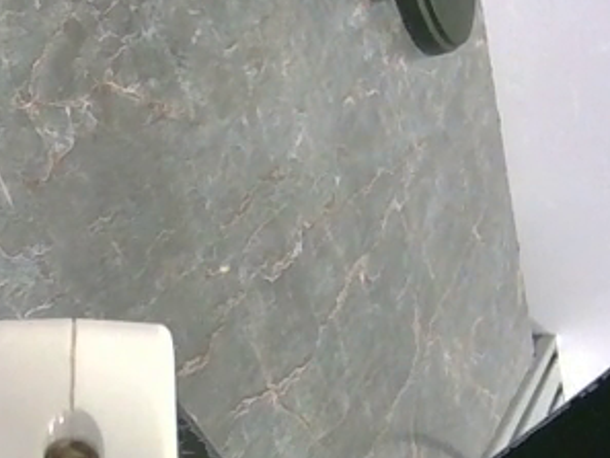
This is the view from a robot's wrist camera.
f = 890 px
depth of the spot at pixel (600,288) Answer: 74.4 centimetres
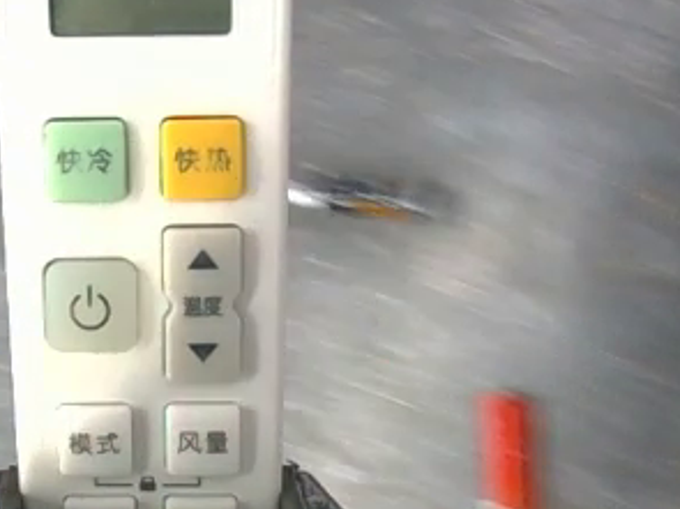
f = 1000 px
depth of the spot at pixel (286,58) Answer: 12.0 centimetres
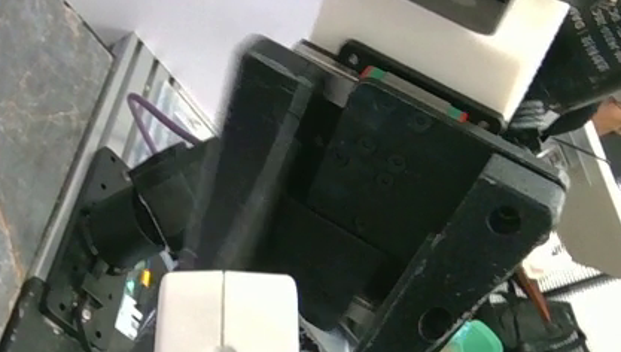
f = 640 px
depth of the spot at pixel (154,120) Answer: 71.3 centimetres
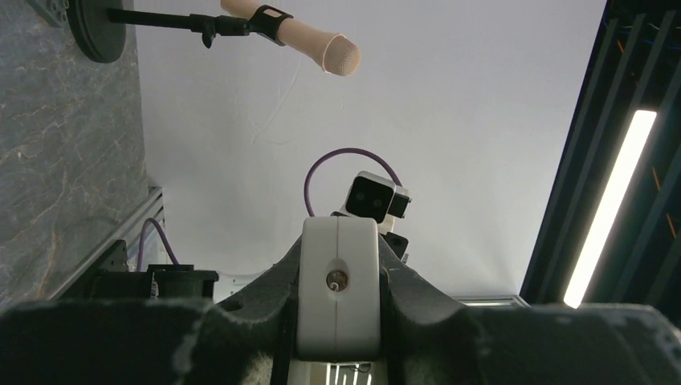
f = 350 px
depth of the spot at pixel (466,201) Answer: 84.7 centimetres
